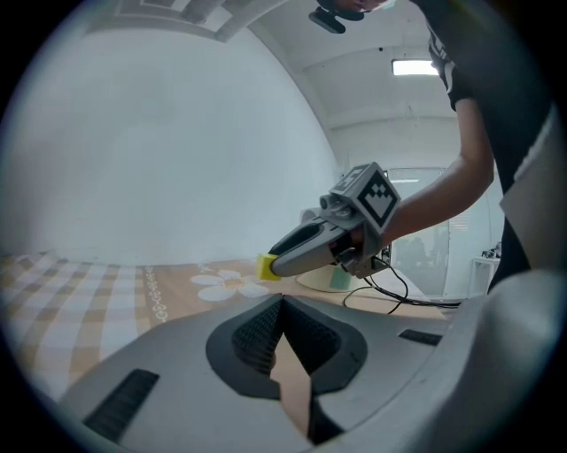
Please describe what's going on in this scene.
A person in dark clothes is on the right, holding a grey gripper with patterned square markers on it and a small yellow object at its tip. Below is a surface covered by a checked and floral cloth, with a plain white wall behind it. The gripper carrying the camera fills the bottom of the view.
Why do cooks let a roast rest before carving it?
Resting helps the meat hold on to its juices when it is cut.
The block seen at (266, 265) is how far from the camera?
16.8 cm
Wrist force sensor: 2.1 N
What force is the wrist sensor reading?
2.1 N
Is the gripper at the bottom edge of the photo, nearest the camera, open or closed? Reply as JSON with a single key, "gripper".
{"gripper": "closed"}
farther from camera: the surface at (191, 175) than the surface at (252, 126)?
nope
